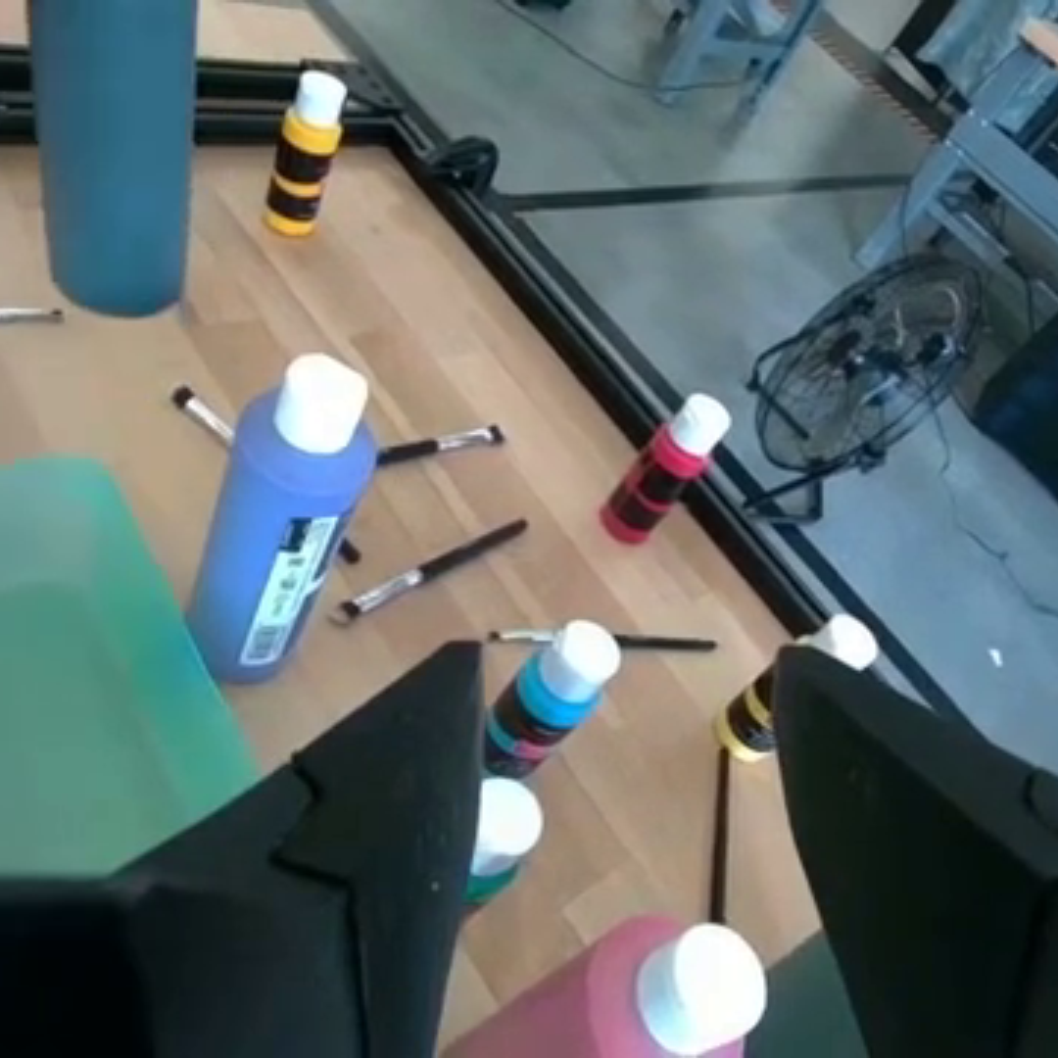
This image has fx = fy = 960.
Seen from the camera, the pink-red bottle located at (677, 456) lies at a depth of 53 cm.
The blue bottle located at (304, 454) is approximately 4 cm in width.
The blue bottle located at (304, 454) lies at roughly 32 cm from the camera.
